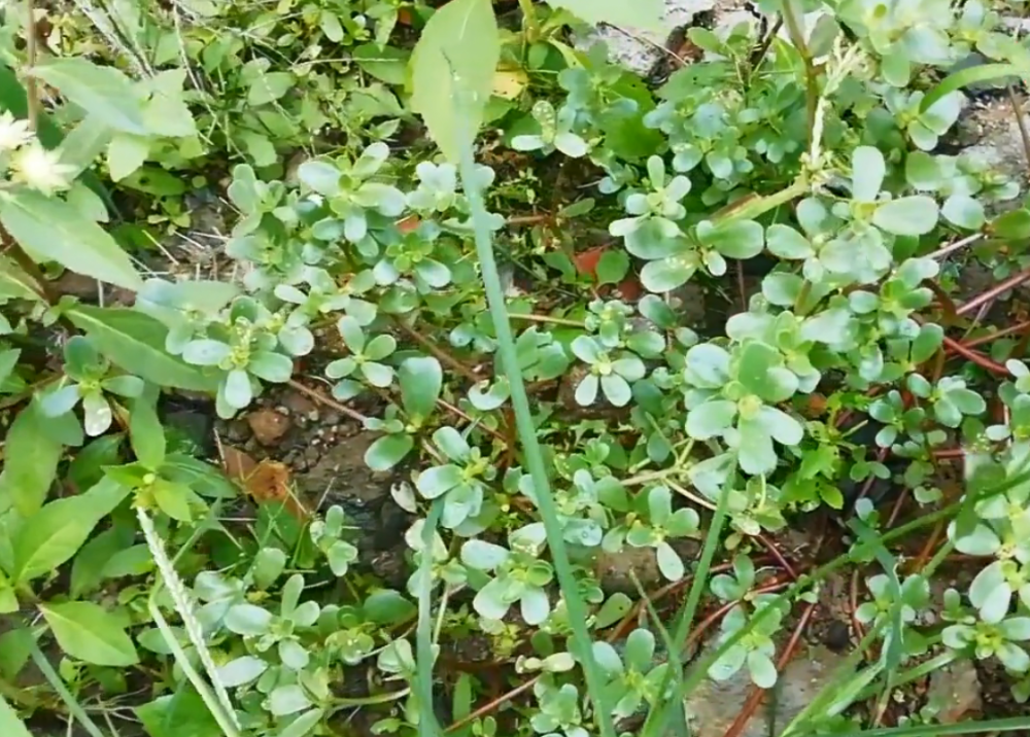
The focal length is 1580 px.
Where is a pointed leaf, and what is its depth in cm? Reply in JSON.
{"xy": [90, 633], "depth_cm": 56.5}
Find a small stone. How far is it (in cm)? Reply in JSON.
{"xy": [954, 692], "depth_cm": 59.7}
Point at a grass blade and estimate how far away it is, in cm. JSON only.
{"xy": [967, 80], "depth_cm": 53.6}
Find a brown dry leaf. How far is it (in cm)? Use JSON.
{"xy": [263, 481], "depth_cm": 61.6}
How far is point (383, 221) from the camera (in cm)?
54.8
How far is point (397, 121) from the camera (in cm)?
63.4
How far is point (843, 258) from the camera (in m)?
0.50
